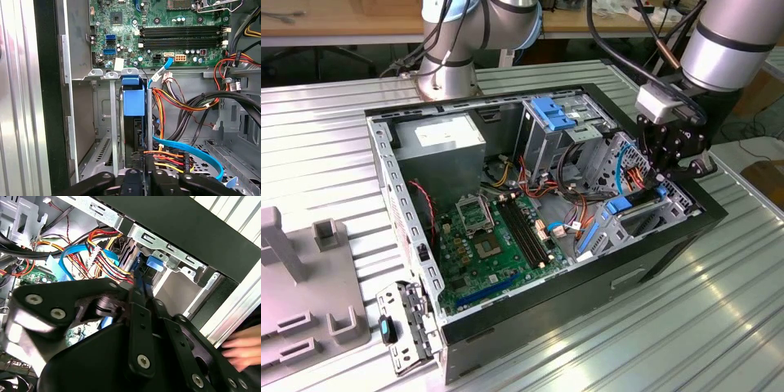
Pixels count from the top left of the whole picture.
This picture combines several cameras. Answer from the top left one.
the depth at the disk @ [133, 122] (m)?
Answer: 0.171 m.
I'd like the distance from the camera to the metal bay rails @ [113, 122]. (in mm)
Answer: 171 mm.
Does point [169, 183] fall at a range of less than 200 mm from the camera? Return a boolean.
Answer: True
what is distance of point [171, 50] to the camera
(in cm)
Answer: 29.0 cm.
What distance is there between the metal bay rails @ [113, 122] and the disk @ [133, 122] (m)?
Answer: 0.022 m.
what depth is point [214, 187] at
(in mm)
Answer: 96 mm.
